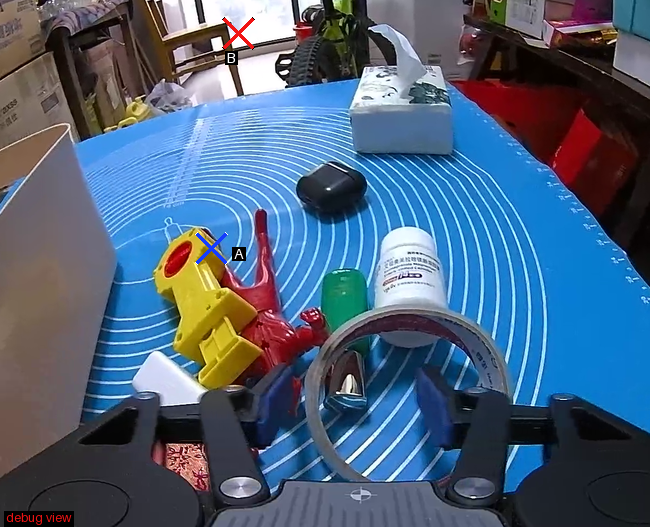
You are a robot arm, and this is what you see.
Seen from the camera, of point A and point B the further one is point B.
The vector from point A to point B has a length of 313.1 cm.
